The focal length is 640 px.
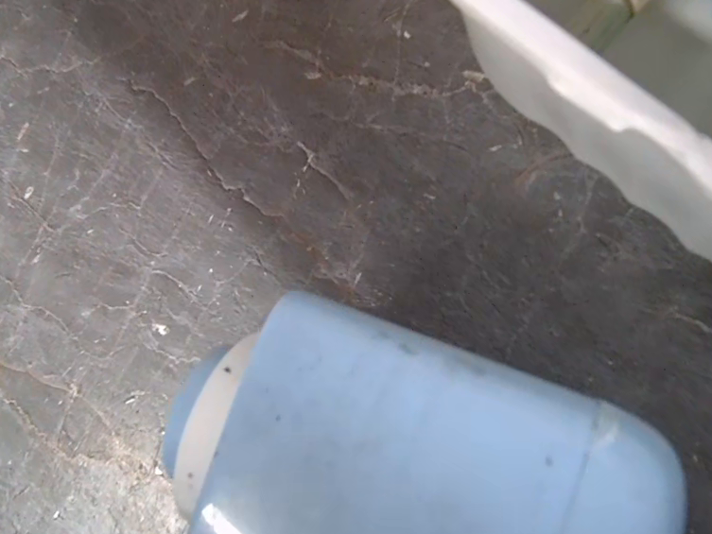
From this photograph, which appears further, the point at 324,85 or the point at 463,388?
the point at 324,85

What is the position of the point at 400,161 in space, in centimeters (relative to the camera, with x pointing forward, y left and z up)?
(18.2, -1.2, 2.8)

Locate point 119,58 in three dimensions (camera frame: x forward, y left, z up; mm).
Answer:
(214, 81, 66)

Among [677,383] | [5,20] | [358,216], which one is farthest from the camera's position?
[5,20]

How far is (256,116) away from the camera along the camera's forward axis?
0.645 feet

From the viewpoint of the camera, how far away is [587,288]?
0.164m

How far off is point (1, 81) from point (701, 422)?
24.2 centimetres

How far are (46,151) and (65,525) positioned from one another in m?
0.116

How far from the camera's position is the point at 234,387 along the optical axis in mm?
98

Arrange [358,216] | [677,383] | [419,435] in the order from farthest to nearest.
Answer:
[358,216] > [677,383] > [419,435]

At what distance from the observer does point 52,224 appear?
20.7 centimetres

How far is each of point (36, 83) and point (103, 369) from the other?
10.1 centimetres

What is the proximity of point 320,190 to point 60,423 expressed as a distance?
0.351 feet

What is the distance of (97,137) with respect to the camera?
0.687ft

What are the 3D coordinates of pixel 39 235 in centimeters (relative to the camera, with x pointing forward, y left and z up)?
(20.8, 10.8, 1.0)

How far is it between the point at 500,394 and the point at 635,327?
8.3 centimetres

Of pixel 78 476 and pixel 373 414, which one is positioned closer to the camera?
pixel 373 414

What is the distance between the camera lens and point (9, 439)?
0.642 feet

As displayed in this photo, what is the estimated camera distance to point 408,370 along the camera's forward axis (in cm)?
9.4

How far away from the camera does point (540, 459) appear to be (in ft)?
0.284

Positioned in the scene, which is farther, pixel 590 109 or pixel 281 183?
pixel 281 183

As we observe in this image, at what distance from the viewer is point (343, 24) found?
0.195 meters
